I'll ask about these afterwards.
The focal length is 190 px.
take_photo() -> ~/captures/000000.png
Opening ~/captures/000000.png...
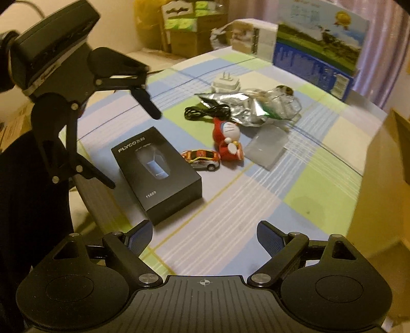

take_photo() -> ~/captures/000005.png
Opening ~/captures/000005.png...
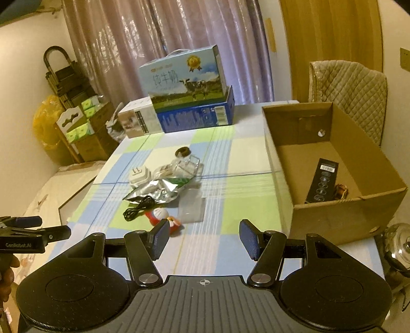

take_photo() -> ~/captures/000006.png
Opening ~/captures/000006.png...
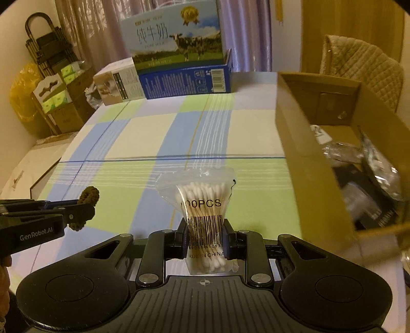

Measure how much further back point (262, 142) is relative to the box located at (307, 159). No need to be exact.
~167 mm.
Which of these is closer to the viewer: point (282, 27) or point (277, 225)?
Point (277, 225).
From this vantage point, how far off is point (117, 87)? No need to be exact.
~563 mm.
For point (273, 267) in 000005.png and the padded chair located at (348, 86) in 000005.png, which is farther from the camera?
The padded chair located at (348, 86) in 000005.png.
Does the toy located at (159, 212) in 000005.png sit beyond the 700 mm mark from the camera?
No.
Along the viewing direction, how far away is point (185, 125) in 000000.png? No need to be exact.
~360 mm.
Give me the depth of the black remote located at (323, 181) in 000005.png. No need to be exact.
~293 mm.
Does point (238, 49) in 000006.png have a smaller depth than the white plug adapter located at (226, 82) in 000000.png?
No.
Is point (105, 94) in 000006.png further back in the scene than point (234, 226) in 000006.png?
Yes.
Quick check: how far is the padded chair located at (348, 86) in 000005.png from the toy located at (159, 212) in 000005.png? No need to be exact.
~851 mm.
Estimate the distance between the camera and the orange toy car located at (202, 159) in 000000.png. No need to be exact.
~282 mm.
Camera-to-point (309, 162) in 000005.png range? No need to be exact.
~446 mm.
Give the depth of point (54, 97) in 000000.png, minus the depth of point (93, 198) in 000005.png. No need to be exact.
-427 mm.
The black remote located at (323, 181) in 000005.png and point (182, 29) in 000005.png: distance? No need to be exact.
~1604 mm.
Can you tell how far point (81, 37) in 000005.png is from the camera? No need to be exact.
~1305 mm.
